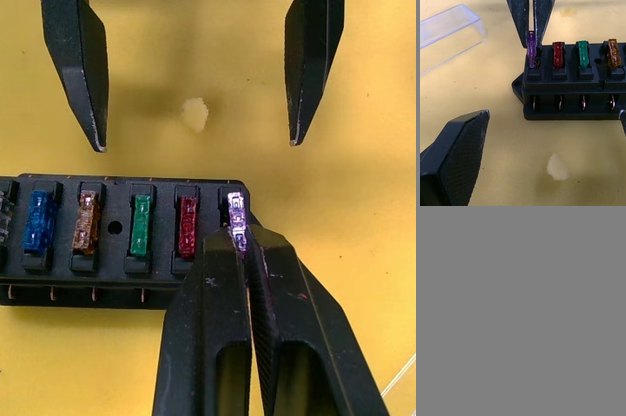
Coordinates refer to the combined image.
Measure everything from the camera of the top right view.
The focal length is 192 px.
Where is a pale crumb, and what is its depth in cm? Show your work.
Position in the image: (557, 166)
Endpoints: (550, 156), (562, 180)
Size in the image = √((562 − 550)² + (180 − 156)²) = 27 px
Physical size ≈ 1.5 cm
Depth = focal length × physical size ÷ size in the image = 192 × 1.5 ÷ 27 = 10.7 cm
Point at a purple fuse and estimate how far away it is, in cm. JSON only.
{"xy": [532, 48], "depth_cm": 11.0}
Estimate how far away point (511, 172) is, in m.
0.107
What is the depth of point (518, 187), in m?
0.102
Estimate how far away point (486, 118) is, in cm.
9.9
